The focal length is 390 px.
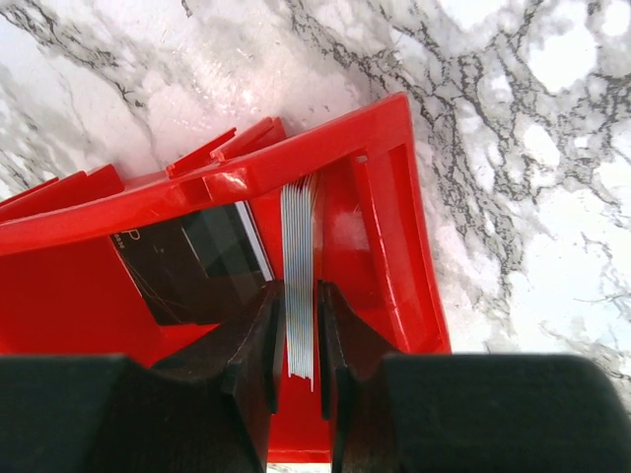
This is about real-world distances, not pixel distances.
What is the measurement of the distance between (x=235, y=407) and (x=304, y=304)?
0.241 ft

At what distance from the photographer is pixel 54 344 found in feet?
0.572

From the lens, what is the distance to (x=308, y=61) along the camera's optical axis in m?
0.154

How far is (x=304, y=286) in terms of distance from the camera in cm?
14.0

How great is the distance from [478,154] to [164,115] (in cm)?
14.0

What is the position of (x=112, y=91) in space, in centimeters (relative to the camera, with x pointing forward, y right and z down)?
(17.4, -9.4, -6.8)

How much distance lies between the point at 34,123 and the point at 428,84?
7.39 inches

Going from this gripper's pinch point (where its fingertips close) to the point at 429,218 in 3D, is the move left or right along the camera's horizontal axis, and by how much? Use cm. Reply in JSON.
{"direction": "right", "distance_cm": 5.8}

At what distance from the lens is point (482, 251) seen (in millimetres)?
182

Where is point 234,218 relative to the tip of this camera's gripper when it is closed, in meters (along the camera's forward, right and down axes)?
(0.042, -0.035, -0.030)

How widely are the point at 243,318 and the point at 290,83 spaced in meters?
0.104

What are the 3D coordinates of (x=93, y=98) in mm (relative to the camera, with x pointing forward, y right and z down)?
(177, -105, -66)

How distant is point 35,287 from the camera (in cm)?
16.8

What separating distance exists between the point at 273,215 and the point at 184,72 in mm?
73

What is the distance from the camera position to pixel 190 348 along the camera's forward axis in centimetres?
8.3

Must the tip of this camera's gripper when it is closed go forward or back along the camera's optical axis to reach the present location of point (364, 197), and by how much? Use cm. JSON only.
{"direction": "back", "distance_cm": 3.2}

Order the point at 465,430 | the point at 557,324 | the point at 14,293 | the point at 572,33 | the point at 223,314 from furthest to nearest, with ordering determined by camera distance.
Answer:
the point at 223,314 > the point at 557,324 > the point at 14,293 > the point at 572,33 > the point at 465,430

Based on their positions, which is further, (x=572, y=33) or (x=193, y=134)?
(x=193, y=134)

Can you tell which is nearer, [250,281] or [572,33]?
[572,33]

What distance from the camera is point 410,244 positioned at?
0.449 ft

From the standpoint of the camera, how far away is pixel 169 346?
235 mm

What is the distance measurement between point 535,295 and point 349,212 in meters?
0.102

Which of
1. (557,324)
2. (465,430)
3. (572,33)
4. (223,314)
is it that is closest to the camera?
(465,430)

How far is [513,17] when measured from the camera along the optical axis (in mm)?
136

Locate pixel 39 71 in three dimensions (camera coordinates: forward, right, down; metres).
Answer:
(0.175, -0.128, -0.078)

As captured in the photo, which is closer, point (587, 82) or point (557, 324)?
point (587, 82)

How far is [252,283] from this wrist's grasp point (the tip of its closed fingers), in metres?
0.065
